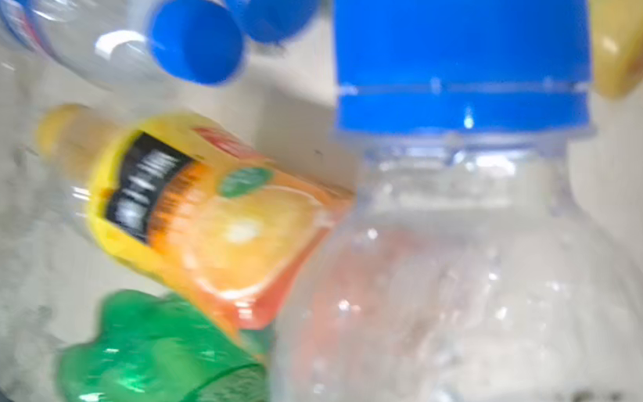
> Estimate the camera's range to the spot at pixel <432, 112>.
around 2.4 in
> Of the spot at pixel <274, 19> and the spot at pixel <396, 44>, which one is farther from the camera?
the spot at pixel <274, 19>
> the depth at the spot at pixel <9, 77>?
around 16.9 in
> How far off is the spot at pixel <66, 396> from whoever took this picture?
around 9.6 in
